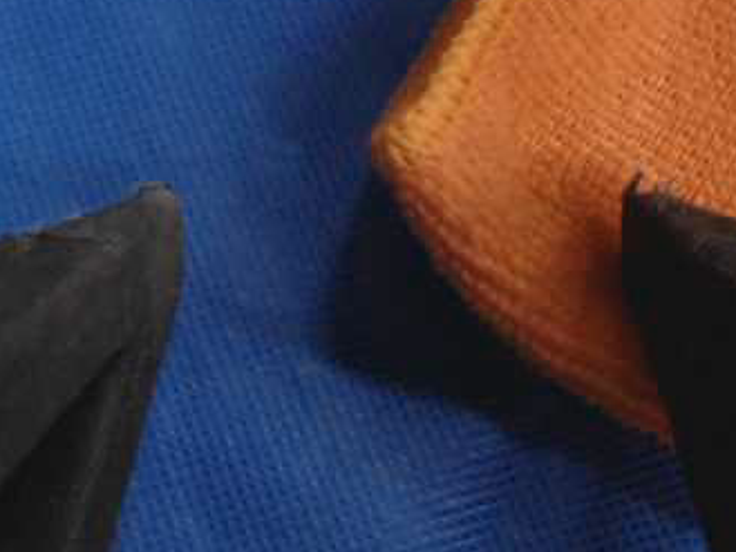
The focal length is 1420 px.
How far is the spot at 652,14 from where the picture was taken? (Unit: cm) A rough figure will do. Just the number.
17
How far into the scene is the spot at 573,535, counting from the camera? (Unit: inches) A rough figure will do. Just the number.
6
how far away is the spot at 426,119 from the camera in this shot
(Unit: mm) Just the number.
149
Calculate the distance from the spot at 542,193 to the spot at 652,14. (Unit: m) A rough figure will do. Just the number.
0.03
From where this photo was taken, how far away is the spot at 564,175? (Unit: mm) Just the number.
163
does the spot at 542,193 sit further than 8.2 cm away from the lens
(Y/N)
Y
